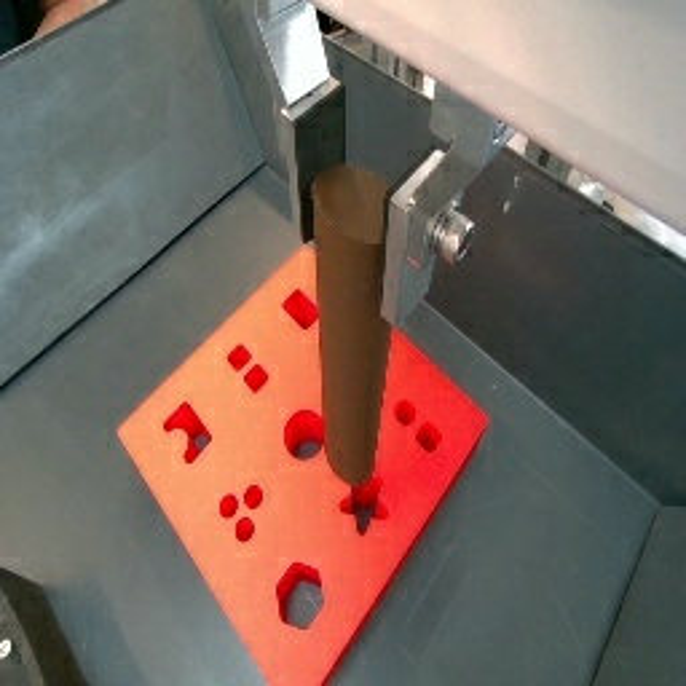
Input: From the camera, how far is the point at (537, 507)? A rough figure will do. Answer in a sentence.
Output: From the lens, the point at (537, 507) is about 370 millimeters away.
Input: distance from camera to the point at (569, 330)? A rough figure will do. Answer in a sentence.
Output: The depth of the point at (569, 330) is 373 millimeters.
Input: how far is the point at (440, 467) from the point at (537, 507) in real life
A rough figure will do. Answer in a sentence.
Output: Taking depth into account, the point at (537, 507) and the point at (440, 467) are 106 millimeters apart.
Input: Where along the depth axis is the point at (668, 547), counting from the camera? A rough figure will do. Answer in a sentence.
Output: From where the picture was taken, the point at (668, 547) is about 334 millimeters away.
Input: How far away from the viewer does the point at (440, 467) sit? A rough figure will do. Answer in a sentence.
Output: The camera is separated from the point at (440, 467) by 337 millimeters.
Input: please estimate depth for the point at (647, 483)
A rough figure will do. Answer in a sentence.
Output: The point at (647, 483) appears at a camera distance of 370 millimeters.
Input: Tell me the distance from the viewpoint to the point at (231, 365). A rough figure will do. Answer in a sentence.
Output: The distance between the camera and the point at (231, 365) comes out to 388 millimeters.
